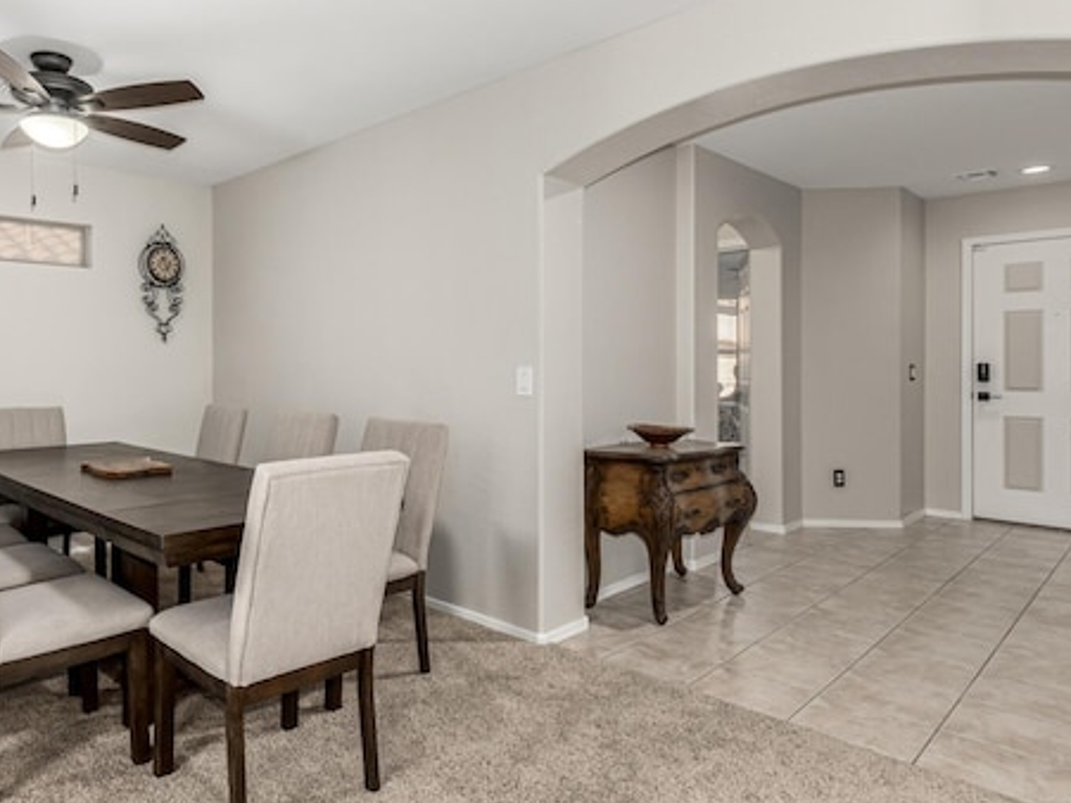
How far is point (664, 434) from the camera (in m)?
3.625
